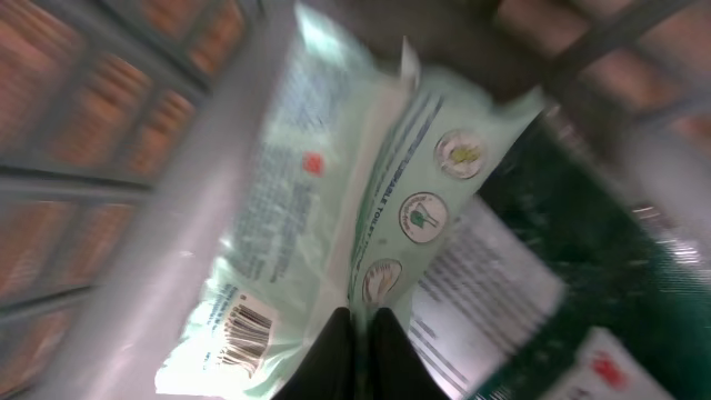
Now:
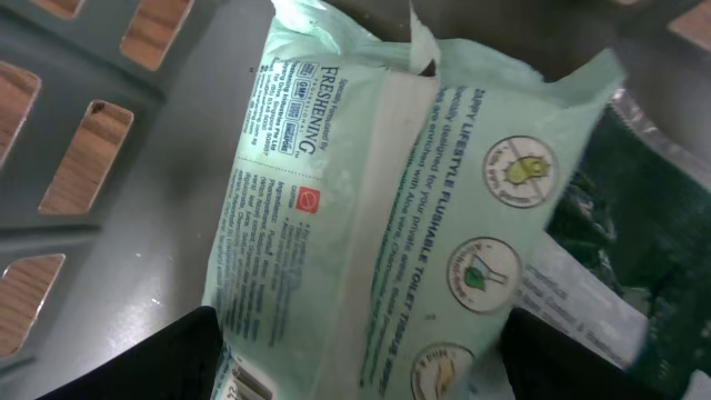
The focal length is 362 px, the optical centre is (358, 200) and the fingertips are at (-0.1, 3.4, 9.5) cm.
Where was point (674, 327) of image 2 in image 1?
[585, 294]
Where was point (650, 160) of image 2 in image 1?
[572, 167]
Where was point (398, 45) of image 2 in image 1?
[391, 61]
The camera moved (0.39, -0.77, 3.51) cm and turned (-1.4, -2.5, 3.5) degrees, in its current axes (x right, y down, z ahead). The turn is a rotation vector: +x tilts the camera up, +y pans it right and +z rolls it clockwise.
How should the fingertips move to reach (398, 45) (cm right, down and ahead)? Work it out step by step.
Same point in image 1: (391, 61)
Lens distortion: small
With the camera's turn undone = (391, 61) rotated by (1.4, 2.5, -3.5) degrees = (398, 48)
Disparity in y = 48 - 45 = 3 px, too small to triangulate
Estimated depth ≈ 8.6 cm
Right of the camera = (x - centre x) * depth / focal length = (398 - 358) * 8.6 / 362 = 1.0 cm
Down from the camera = (y - centre y) * depth / focal length = (45 - 200) * 8.6 / 362 = -3.7 cm
Offset = (right, down, depth) - fingertips = (1.0, -3.7, 8.6) - (-0.1, 3.4, 9.5) = (1.1, -7.1, -0.9) cm
Between the fingers? no
